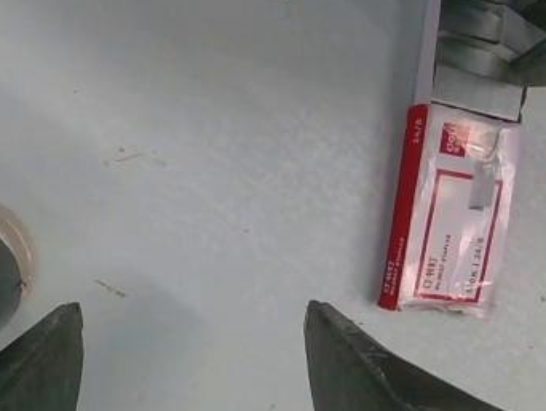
**Which one is more in the foreground, the point at (466, 151) or the point at (61, 312)?**
The point at (61, 312).

**depth of the point at (178, 123)
Measure in centimeters. A rough figure will do. Don't use digits.**
Nineteen centimetres.

**Give the depth of the point at (465, 323) relative to the camera. Measure in centimeters. A rough figure will do. Don't use digits.**
Twenty-three centimetres.

